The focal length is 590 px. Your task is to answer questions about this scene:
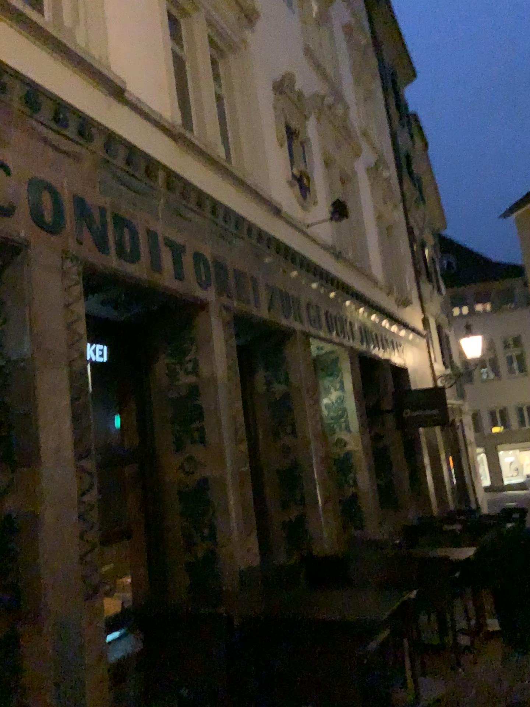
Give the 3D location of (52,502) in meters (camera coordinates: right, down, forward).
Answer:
(-1.06, 0.78, 2.93)

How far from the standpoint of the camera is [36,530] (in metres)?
2.87

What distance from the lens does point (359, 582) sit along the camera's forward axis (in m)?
4.30

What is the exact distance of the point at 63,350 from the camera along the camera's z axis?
317 cm

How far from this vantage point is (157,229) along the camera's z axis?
13.9 feet

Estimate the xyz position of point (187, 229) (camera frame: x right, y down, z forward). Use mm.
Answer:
(-595, -912, 4574)

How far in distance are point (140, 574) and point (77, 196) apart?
9.54 ft

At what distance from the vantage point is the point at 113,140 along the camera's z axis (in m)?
3.95

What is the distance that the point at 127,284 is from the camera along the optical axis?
391 cm

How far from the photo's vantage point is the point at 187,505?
14.6 feet

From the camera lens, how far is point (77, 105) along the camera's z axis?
12.0ft

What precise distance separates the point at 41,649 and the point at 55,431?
101cm

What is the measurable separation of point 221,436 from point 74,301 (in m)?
1.72

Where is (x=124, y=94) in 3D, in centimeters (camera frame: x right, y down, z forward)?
(-98, -176, 409)

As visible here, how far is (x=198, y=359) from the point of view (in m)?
4.57

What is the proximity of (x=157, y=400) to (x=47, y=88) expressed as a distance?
233cm
